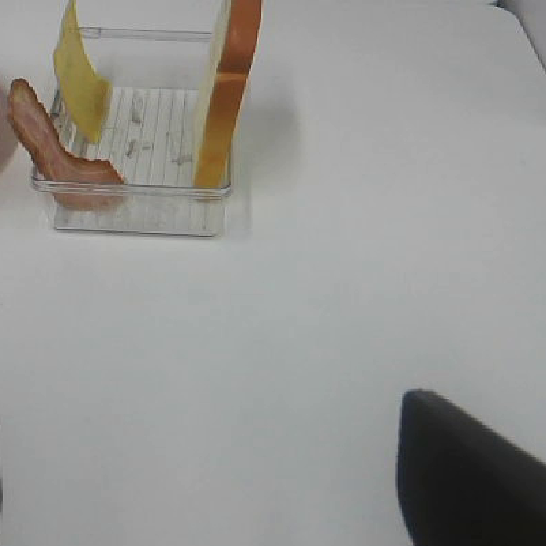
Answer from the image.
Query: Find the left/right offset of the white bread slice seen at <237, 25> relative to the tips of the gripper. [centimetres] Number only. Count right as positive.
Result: 3.7
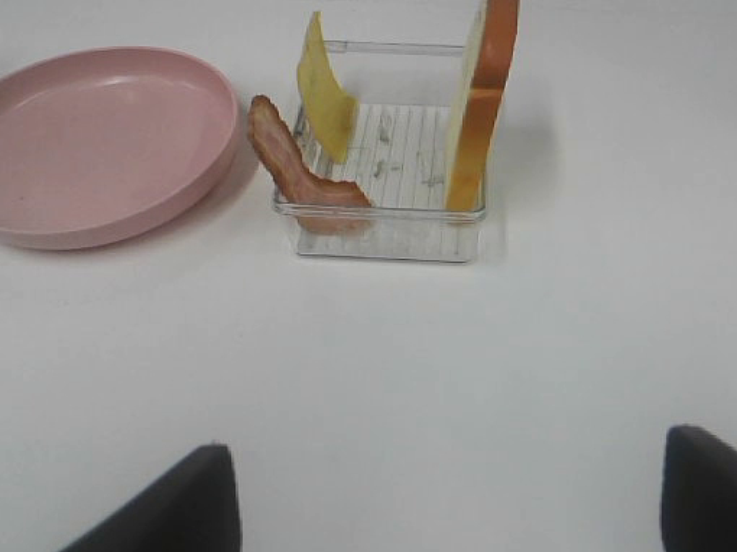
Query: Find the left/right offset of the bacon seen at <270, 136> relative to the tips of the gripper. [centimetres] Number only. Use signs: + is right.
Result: -9.3
